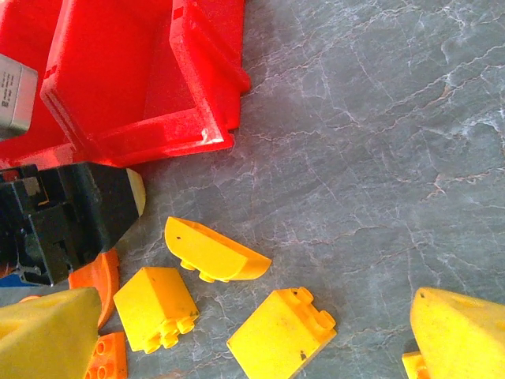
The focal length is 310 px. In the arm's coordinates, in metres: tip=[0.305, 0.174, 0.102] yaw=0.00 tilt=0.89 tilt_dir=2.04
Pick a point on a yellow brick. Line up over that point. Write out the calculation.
Yellow brick: at (286, 331)
Where the gripper would land: (336, 295)
Error right in the image ≈ -0.016 m
Error up in the image ≈ -0.015 m
Image right, in the arm's axes = (cos(yaw), sin(yaw)) = (cos(0.00), sin(0.00)) = (1.000, 0.000)
Image up, in the arm's axes = (-sin(yaw), cos(yaw)) = (0.000, 1.000)
Move = error right × image right + error up × image up = -0.016 × (1.000, 0.000) + (-0.015) × (0.000, 1.000) = (-0.016, -0.015) m
New position = tip + move = (0.305, 0.174) + (-0.016, -0.015) = (0.289, 0.159) m
Distance to move = √((-0.016)² + (-0.015)²) = 0.022 m
Lined up before the move (within 0.02 m)? 0.022 ≥ 0.02, so no
